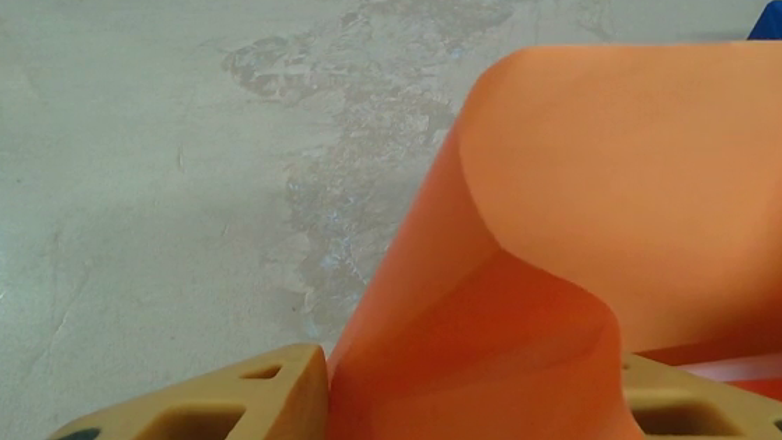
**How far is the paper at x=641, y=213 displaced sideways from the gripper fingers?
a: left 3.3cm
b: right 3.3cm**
b

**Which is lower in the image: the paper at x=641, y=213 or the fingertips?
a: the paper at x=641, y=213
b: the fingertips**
b

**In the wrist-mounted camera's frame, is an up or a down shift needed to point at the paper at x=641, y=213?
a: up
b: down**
a

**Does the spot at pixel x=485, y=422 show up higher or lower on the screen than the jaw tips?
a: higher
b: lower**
b

